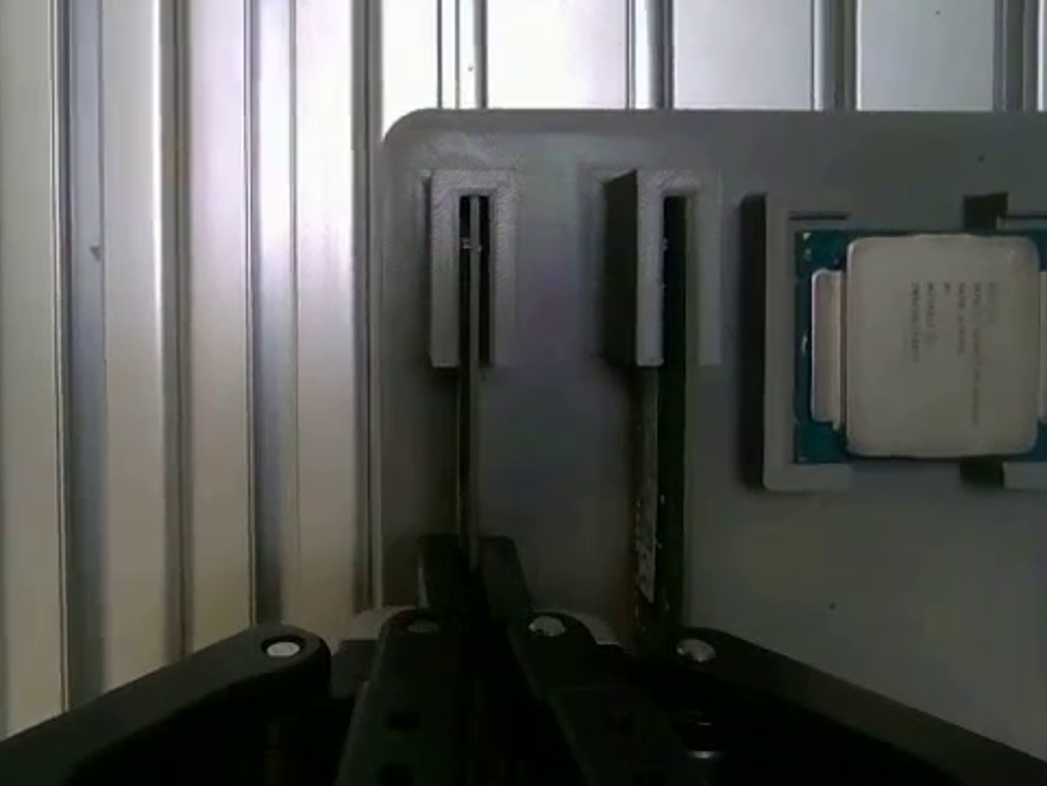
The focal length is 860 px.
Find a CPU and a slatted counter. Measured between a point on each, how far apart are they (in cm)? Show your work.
CPU: pixel (926, 345), depth ≈ 16.0 cm
Slatted counter: pixel (33, 312), depth ≈ 17.8 cm
Difference across the image ≈ 17.6 cm
Depth difference = 17.8 − 16.0 = 1.8 cm
Total distance = √(difference across the image² + depth difference²) = √(17.6² + 1.8²) = 17.7 cm
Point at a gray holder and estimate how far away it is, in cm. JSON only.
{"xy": [556, 486], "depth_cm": 17.3}
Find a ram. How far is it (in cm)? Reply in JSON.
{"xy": [471, 399], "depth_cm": 16.0}
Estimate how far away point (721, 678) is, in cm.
9.4
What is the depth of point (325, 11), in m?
0.179
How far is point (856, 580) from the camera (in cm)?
17.4
